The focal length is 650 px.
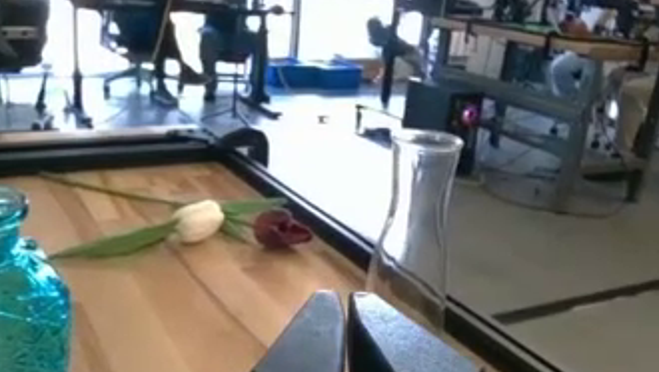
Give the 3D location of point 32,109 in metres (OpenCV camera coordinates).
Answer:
(-1.123, -0.291, 2.412)

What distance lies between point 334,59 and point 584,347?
3681 mm

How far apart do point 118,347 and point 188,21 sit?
4.363 meters

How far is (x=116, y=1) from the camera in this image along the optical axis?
395.7cm

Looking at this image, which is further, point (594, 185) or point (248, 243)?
point (594, 185)

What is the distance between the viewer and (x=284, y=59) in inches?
203.68

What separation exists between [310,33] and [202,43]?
1.012 meters

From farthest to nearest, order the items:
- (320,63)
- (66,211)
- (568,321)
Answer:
(320,63), (568,321), (66,211)

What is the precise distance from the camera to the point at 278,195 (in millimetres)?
690

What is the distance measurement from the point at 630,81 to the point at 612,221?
2.539 ft

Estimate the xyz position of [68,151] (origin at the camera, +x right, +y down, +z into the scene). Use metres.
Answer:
(-0.307, -0.041, 0.750)

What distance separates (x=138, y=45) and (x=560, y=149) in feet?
8.678

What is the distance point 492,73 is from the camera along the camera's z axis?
3.937 m

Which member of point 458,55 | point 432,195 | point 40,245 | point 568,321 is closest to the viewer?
point 432,195

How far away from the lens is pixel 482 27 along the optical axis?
3626mm

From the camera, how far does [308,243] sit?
0.594 m

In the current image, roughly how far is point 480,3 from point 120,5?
89.47 inches

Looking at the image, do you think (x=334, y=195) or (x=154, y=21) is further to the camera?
(x=154, y=21)

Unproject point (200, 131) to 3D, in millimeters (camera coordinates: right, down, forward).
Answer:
(-169, -71, 846)

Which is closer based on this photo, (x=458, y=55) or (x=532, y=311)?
(x=532, y=311)

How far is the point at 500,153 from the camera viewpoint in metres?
3.977

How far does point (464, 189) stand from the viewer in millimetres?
3479

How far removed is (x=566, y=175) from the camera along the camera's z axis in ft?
10.665
